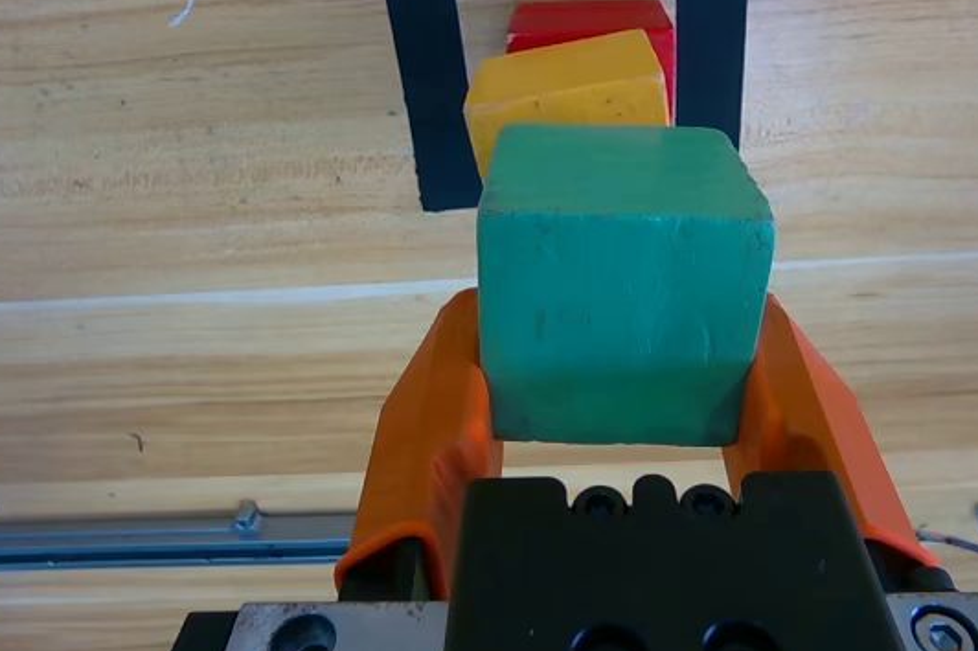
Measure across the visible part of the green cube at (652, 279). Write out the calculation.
Physical size ~ 4.0 cm
Edges: (479, 277), (770, 282)
Size in pixels = sqrt((770 - 479)**2 + (282 - 277)**2) = 291 px
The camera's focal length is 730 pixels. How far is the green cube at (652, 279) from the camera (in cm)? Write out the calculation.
Distance = focal length * physical size / size in pixels = 730 * 4.0 / 291 = 10.0 cm
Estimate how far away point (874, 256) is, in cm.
24.3
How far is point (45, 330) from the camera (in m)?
0.268
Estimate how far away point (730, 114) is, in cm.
21.9
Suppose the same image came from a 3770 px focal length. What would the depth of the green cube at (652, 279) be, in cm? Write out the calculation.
Distance = focal length * physical size / size in pixels = 3770 * 4.0 / 291 = 51.8 cm
